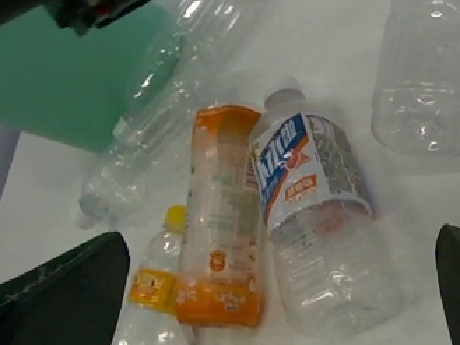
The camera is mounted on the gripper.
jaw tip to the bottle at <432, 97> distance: 258 mm
